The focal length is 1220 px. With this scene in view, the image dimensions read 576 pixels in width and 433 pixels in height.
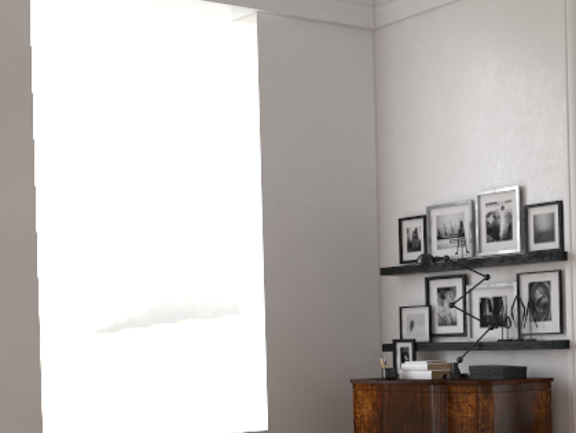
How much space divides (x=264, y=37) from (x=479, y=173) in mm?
1688

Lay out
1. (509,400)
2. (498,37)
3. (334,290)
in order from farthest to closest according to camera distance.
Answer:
1. (334,290)
2. (498,37)
3. (509,400)

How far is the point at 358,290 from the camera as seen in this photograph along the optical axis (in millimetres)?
8572

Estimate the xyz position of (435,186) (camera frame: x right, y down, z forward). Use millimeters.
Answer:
(983, -194, 8299)

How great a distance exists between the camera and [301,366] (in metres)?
8.21

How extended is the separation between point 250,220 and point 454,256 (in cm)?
137

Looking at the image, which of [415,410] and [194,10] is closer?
[415,410]

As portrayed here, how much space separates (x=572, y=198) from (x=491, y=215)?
64cm

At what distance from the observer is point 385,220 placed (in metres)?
8.68

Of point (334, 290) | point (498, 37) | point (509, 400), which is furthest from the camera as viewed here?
point (334, 290)

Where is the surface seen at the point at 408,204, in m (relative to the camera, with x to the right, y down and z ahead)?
(0.83, -0.08, 8.50)

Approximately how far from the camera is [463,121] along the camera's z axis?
812 centimetres

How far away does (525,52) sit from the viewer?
7.72m

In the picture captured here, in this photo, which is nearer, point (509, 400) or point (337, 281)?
point (509, 400)

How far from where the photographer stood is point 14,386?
6.95m

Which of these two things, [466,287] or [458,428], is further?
[466,287]

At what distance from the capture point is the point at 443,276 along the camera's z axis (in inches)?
321

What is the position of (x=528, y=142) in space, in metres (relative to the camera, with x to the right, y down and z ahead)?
(1.47, -0.44, 7.66)

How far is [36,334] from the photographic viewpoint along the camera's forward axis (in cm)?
707

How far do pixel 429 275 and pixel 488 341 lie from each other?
2.77 ft

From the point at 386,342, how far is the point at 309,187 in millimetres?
1236

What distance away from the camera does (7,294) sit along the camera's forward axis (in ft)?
22.9

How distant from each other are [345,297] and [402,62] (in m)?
1.66
